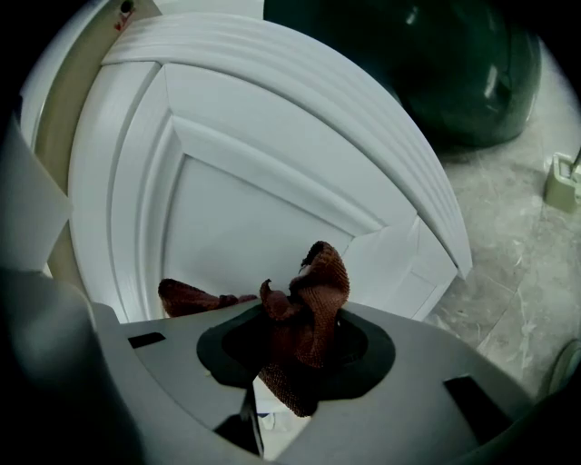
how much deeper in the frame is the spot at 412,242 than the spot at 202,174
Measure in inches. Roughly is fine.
2 inches
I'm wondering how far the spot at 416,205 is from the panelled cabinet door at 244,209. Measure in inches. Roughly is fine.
5 inches
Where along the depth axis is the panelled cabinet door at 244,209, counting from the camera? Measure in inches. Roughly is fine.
3 inches
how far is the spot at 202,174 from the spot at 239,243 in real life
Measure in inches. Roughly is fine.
2 inches
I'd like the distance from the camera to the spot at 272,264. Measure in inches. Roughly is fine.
4 inches
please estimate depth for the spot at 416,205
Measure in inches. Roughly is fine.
4 inches
